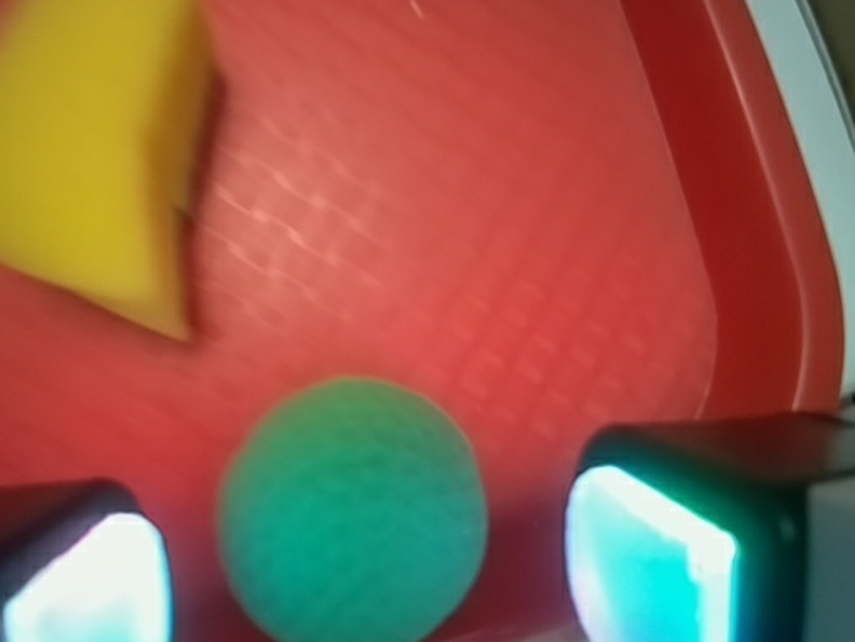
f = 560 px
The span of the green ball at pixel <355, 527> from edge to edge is 3.9 centimetres.
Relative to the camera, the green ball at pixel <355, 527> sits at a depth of 7.6 centimetres.
